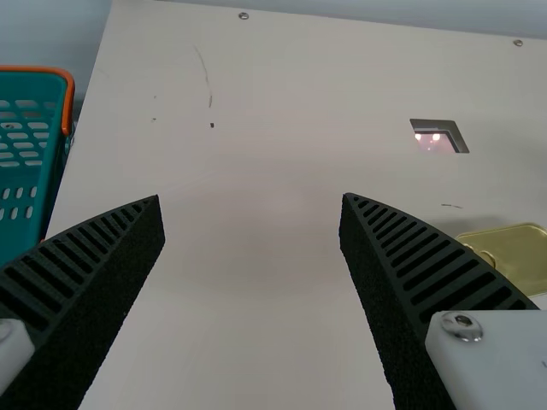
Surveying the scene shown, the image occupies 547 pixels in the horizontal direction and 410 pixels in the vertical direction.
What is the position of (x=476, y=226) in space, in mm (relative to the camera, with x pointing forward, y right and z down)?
(328, 201, 27)

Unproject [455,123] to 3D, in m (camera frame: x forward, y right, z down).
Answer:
(0.407, 0.223, -0.094)

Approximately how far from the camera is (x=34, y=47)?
20.85 inches

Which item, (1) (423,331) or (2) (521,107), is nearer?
(1) (423,331)

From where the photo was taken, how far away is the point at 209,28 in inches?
16.90

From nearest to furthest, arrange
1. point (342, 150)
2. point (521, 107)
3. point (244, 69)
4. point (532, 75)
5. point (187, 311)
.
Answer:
point (187, 311) → point (342, 150) → point (244, 69) → point (521, 107) → point (532, 75)

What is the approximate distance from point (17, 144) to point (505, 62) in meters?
0.740

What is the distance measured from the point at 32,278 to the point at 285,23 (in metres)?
0.470

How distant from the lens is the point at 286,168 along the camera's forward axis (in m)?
0.330

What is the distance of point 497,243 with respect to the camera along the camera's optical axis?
0.866ft

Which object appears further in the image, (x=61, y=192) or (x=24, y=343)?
(x=61, y=192)

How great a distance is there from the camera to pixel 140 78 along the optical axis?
366 millimetres

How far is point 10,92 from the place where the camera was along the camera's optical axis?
41.8cm

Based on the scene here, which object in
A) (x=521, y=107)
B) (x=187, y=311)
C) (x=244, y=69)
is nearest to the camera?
(x=187, y=311)

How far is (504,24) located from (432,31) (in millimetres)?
160

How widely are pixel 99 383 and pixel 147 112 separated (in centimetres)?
24.6

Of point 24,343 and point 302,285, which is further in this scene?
point 302,285

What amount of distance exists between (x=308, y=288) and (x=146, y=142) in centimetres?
20.4

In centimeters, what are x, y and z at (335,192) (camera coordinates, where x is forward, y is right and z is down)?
(32.4, 6.0, -0.7)

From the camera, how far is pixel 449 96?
0.436 metres

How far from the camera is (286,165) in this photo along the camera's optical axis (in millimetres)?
332

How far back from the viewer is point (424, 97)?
42.5 centimetres

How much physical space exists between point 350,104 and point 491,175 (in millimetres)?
177
